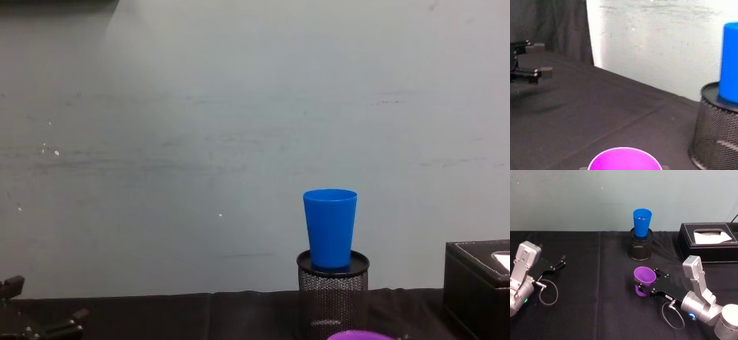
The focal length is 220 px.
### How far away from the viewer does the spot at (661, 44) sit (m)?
0.847

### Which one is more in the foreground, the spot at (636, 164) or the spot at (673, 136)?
spot at (636, 164)

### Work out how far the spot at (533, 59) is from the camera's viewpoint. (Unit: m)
0.765

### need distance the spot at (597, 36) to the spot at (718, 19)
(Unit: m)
0.577

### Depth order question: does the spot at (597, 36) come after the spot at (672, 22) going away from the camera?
Yes.

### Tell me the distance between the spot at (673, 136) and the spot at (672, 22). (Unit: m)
0.542

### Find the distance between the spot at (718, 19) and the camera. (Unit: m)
0.685

